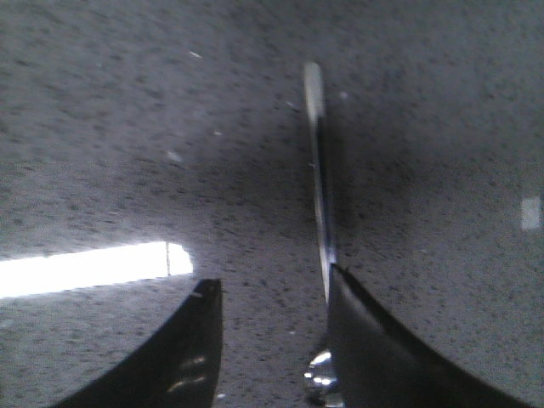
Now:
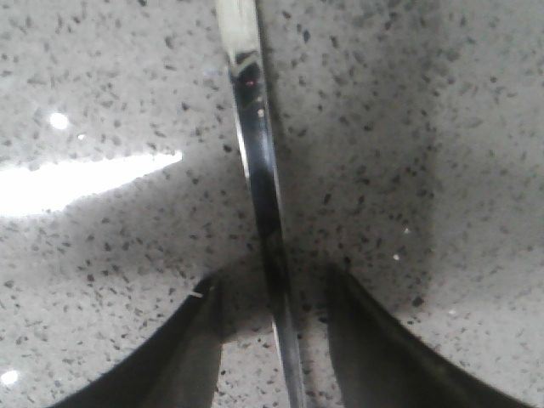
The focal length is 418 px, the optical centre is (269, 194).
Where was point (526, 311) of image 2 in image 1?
[469, 253]
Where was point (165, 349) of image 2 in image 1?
on the gripper
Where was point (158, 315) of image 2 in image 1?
[254, 247]
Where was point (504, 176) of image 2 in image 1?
[446, 168]
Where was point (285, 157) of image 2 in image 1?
[328, 153]
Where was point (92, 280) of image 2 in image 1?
[220, 222]
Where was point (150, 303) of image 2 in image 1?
[250, 239]
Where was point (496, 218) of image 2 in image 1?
[444, 192]
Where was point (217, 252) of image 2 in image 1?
[290, 207]
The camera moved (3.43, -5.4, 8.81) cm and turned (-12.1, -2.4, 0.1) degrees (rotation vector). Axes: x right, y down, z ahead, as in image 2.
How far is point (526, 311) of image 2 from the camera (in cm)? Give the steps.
Match in image 1: (469, 253)
Lens distortion: small
Corrected for the turn = (469, 253) rotated by (12.1, 2.4, -0.1) degrees = (489, 164)
Shift in y = 164 − 311 = -147 px
Pixels from centre = 164 − 194 = -30 px
Depth = (focal length × move down − pixels from centre × move ahead) / shift = (418 × (-5.4) − (-30) × 8.81) / (-147) = (-2257.2 − (-264.3)) / (-147) = -1992.9 / (-147) = 13.6 cm
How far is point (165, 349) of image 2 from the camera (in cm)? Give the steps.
Match in image 1: it moves with the camera, so can't triangulate
Depth ≈ 7.8 cm
